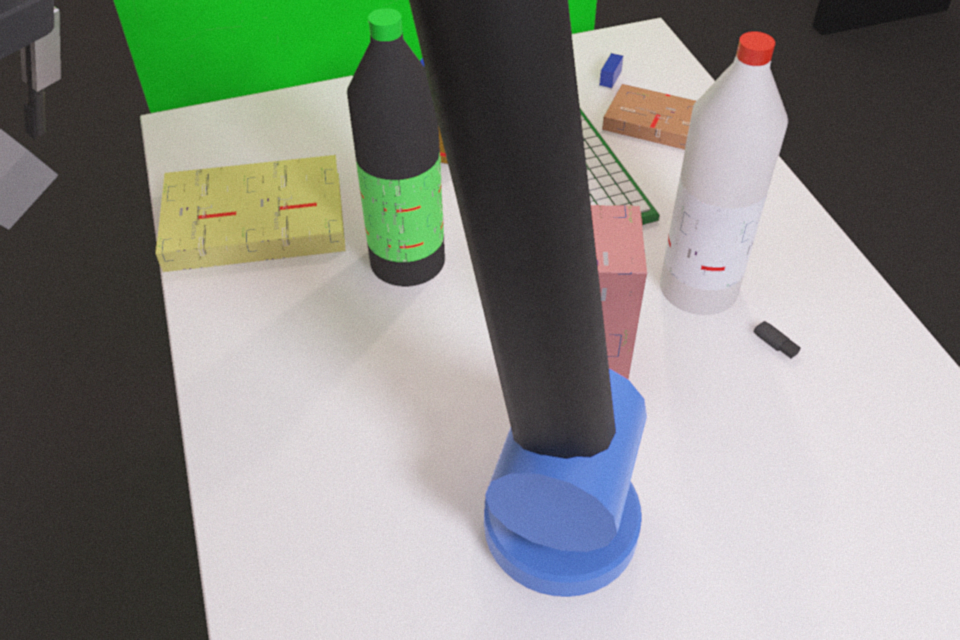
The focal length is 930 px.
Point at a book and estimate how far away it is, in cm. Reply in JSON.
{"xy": [250, 213], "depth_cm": 109.8}
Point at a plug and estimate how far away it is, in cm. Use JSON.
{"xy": [776, 339], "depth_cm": 98.4}
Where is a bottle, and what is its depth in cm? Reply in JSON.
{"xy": [724, 182], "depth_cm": 88.7}
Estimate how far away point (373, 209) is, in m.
0.983
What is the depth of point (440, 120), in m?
0.521
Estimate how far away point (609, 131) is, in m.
1.243
